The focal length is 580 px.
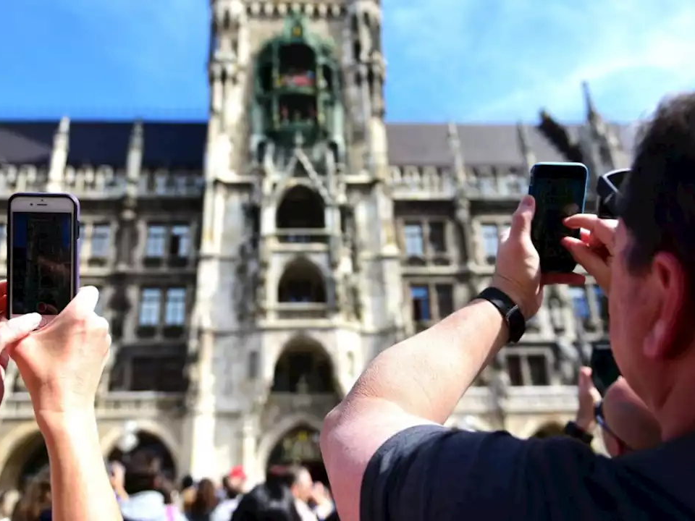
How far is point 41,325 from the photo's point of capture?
201 centimetres

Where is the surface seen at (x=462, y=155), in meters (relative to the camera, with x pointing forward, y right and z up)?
(32.09, 6.20, 5.70)

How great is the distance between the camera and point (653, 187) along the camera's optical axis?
1.42 metres

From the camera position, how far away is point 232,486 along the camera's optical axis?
847cm

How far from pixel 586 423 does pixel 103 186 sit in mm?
26965

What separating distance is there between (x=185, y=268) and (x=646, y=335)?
2540cm

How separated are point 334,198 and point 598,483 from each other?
23.6 m

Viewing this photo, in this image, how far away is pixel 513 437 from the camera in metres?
1.22

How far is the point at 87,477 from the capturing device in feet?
4.82

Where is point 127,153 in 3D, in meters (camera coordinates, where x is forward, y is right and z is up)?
(29.89, -11.66, 5.71)

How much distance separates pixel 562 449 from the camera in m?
1.19

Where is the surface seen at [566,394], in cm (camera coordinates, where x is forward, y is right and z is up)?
(2416, 881, -540)

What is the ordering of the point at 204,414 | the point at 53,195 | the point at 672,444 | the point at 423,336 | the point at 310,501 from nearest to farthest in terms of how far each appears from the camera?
the point at 672,444 → the point at 423,336 → the point at 53,195 → the point at 310,501 → the point at 204,414

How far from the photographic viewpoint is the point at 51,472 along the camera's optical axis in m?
1.44

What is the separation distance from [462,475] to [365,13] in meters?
31.3

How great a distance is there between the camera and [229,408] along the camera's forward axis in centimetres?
2160

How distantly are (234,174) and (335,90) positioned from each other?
252 inches

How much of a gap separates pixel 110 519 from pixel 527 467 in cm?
104

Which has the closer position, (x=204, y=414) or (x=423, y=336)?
(x=423, y=336)

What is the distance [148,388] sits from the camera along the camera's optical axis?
2327 centimetres

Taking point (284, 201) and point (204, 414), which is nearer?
point (204, 414)

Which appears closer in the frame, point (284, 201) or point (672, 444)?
point (672, 444)

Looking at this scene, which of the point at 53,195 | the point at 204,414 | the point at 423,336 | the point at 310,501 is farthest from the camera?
the point at 204,414
